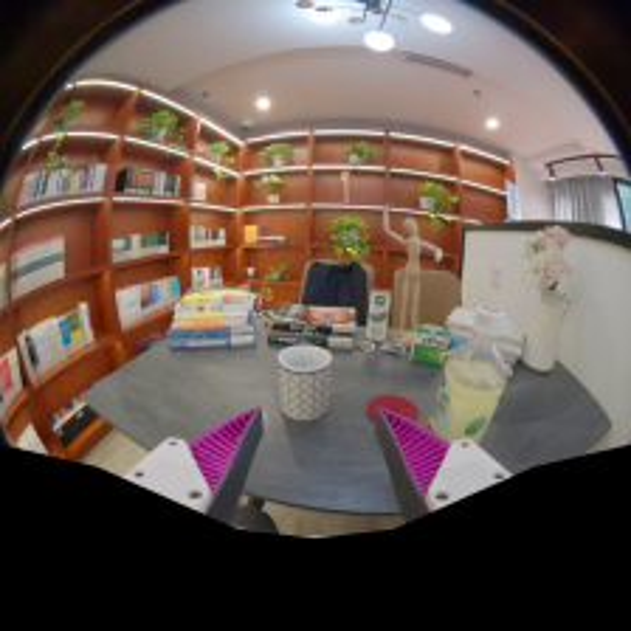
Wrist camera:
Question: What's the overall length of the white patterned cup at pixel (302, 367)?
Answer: 119 mm.

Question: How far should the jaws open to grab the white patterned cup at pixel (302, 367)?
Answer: 68 mm.

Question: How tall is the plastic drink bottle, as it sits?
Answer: 194 mm.

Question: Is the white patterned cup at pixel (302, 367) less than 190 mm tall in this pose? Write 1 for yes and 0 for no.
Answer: 1

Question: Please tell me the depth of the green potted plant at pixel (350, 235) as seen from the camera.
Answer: 2265 mm.

